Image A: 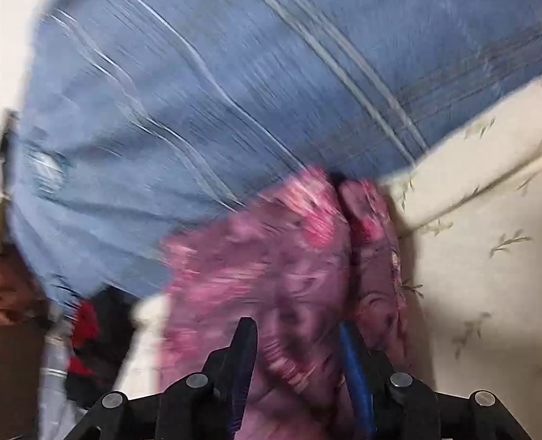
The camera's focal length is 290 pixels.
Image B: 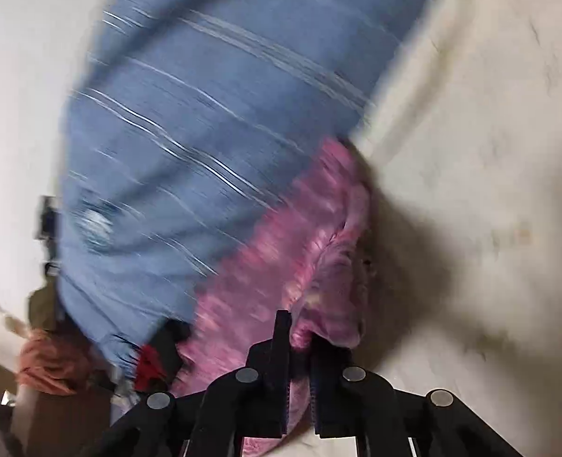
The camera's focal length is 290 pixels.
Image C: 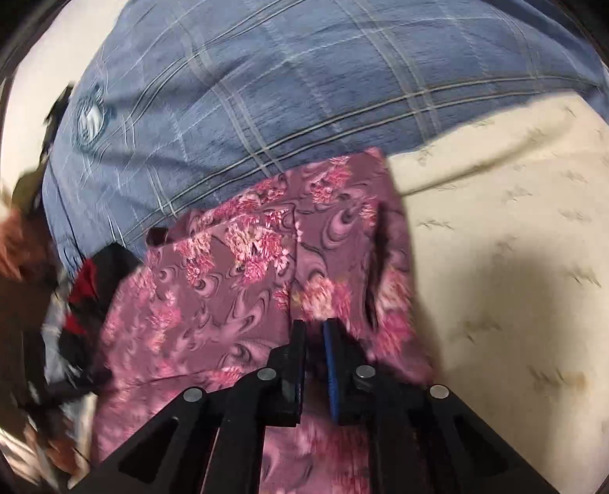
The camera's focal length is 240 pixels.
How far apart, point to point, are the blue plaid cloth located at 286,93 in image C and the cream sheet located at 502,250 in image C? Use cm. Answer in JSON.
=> {"answer_cm": 19.8}
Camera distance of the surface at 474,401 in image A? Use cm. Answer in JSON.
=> {"answer_cm": 5.3}
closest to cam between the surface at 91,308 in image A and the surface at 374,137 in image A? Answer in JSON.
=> {"answer": "surface at 374,137 in image A"}
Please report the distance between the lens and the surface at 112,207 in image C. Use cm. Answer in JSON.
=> {"answer_cm": 28.4}
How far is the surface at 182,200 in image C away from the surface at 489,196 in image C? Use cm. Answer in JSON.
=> {"answer_cm": 29.9}
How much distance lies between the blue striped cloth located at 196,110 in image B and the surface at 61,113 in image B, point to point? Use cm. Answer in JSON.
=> {"answer_cm": 30.5}
